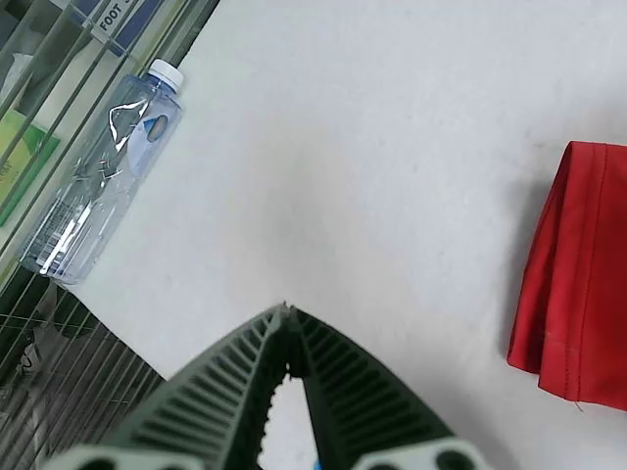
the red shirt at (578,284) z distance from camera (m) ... 0.24
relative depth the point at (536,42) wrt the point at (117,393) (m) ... -0.94
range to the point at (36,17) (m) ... 0.43
